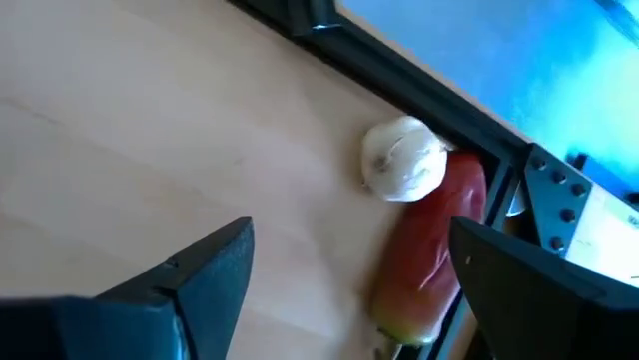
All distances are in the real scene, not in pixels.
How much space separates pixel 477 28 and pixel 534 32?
0.167 ft

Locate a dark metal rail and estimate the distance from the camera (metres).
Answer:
(400,69), 0.186 metres

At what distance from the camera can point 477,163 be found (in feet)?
0.66

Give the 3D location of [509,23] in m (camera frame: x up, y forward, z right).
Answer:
(0.109, 0.227, 0.134)

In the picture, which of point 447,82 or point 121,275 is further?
point 447,82

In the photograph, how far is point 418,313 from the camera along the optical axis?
17.8 centimetres

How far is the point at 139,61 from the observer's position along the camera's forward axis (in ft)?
0.54

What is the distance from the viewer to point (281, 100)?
0.18 m

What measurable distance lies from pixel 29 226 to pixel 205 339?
13.8 cm

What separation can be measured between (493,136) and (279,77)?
13.9 centimetres

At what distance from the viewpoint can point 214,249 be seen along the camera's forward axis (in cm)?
8.1

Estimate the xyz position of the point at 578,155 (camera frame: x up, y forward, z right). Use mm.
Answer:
(18, 247, 199)

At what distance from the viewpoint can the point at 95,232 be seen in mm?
161

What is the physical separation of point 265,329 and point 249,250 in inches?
4.25

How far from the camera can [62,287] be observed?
15.7cm

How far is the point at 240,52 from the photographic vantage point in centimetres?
17.7

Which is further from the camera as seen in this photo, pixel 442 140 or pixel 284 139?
pixel 442 140
